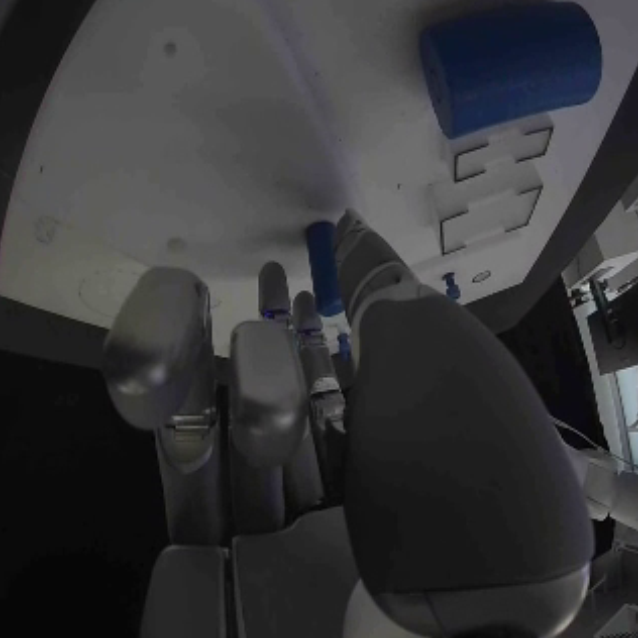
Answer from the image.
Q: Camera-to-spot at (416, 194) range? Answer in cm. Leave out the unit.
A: 14.7
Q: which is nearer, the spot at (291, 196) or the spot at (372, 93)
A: spot at (372, 93)
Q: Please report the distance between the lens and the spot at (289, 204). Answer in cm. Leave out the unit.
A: 12.2
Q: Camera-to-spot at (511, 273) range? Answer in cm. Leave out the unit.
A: 27.2
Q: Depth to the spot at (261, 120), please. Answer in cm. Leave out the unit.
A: 8.5
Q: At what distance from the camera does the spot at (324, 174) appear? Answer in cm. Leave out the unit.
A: 11.2
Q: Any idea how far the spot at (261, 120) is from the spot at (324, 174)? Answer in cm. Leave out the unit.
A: 3.5
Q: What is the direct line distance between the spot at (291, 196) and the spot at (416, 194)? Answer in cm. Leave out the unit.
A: 7.6
